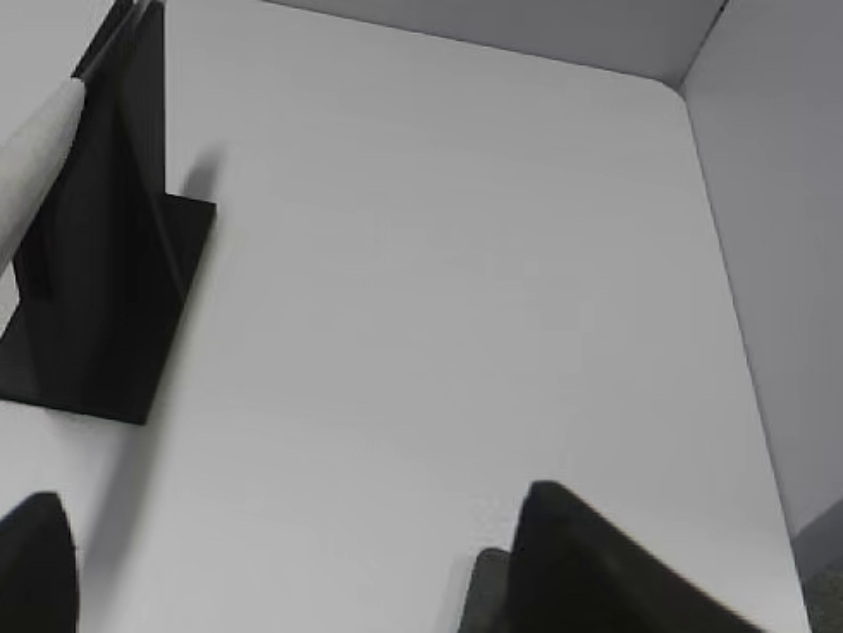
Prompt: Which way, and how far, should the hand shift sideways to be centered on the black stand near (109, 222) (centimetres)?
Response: Approximately 7.8 centimetres to the left.

